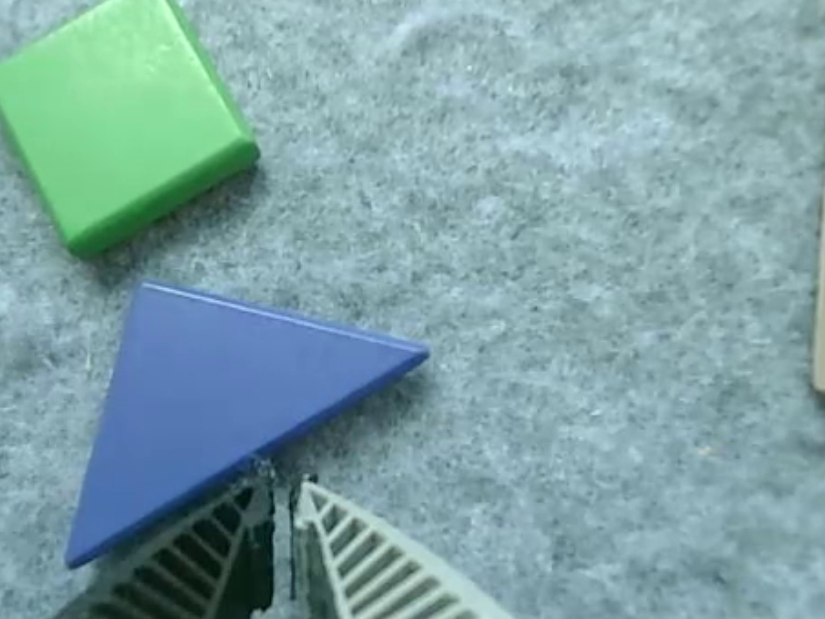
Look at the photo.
Scanning sideways across the image, starting from which edge, right or left, would the green square turn up later? right
When a scanner sweeps this picture from top to bottom, does it reach the blue triangle earlier than the green square? no
For someone standing behind the camera and looking the same way, is the blue triangle to their right or left? left
Suppose a haze effect is added that grows stronger toward the top of the picture; which of the green square or the blue triangle looks hazier? the green square
